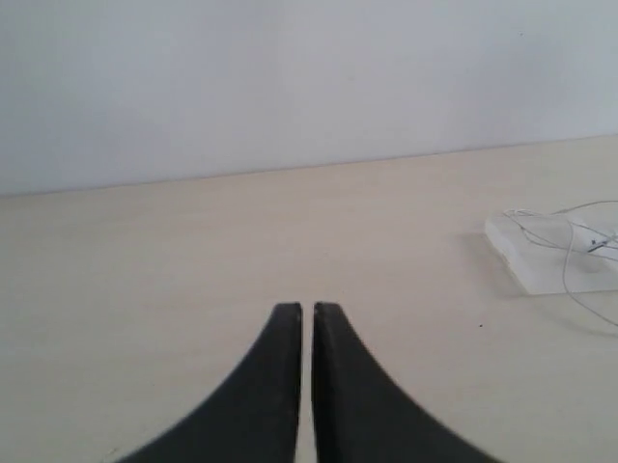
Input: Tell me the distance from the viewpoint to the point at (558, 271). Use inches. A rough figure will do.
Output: 18
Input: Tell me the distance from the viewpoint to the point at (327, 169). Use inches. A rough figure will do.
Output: 27
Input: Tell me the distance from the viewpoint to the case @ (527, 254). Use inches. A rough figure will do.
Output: 19
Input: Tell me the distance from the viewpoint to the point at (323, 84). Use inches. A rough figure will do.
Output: 26
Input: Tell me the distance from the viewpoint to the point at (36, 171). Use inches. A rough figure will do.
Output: 26
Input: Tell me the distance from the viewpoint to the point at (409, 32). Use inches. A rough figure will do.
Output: 25
